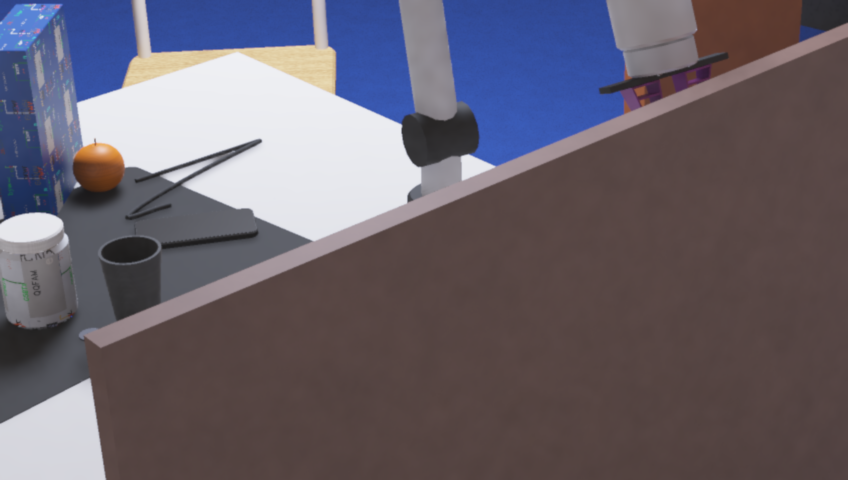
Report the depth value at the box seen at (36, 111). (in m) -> 1.93 meters
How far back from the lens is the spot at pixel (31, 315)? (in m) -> 1.76 meters
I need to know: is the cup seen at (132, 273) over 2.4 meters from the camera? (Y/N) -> N
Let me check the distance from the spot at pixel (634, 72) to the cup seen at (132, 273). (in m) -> 0.58 meters
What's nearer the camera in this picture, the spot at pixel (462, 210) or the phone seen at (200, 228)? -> The spot at pixel (462, 210)
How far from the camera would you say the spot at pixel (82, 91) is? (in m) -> 4.62 meters
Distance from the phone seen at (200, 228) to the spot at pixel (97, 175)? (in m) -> 0.17 meters
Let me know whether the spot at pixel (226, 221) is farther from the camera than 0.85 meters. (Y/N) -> Y
